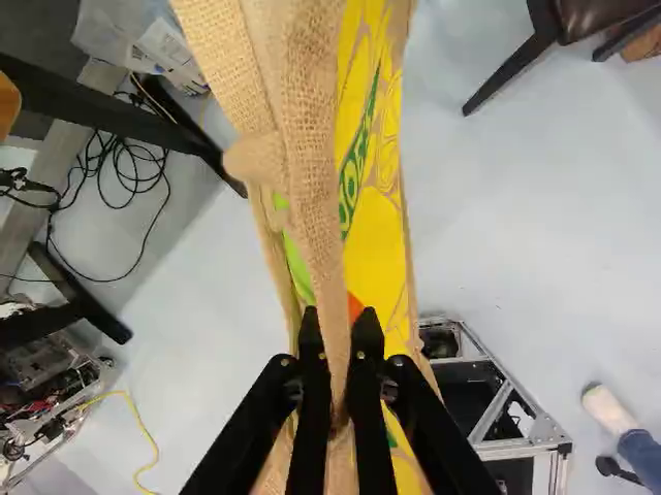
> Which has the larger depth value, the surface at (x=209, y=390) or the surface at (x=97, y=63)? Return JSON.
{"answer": "surface at (x=209, y=390)"}
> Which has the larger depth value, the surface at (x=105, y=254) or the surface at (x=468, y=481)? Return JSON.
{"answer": "surface at (x=105, y=254)"}
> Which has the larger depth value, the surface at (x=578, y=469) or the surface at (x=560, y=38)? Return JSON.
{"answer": "surface at (x=578, y=469)"}
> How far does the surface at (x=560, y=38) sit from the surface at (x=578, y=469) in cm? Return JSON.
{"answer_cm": 157.7}
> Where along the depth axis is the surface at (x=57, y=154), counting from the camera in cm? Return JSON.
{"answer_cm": 89.2}
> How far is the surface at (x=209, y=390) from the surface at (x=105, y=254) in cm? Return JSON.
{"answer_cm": 74.4}
